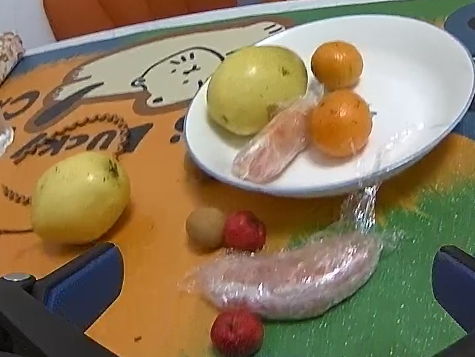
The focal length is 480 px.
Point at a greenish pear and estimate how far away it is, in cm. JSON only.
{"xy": [259, 88], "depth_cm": 32.8}
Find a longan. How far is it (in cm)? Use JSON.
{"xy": [205, 229], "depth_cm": 28.6}
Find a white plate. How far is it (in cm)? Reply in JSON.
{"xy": [424, 68], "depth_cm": 34.6}
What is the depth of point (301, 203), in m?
0.304
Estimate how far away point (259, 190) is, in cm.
26.5
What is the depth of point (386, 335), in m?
0.216
